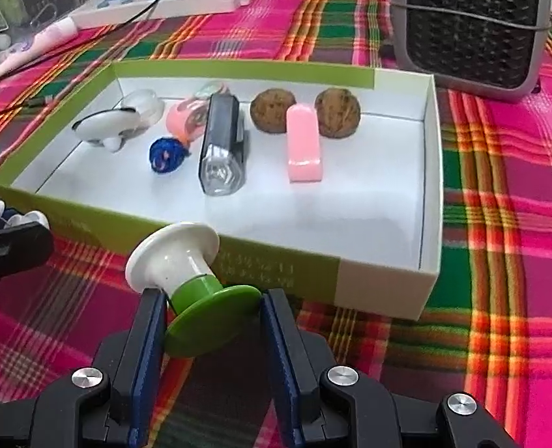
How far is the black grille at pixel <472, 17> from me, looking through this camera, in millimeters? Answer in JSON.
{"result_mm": 219}

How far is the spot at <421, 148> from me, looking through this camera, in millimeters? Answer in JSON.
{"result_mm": 230}

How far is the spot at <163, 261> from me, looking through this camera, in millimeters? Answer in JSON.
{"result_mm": 117}

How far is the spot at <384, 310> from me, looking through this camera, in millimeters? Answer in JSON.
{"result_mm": 161}

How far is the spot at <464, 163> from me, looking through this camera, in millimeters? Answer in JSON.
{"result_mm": 222}

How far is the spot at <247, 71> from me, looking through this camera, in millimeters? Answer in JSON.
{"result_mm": 256}

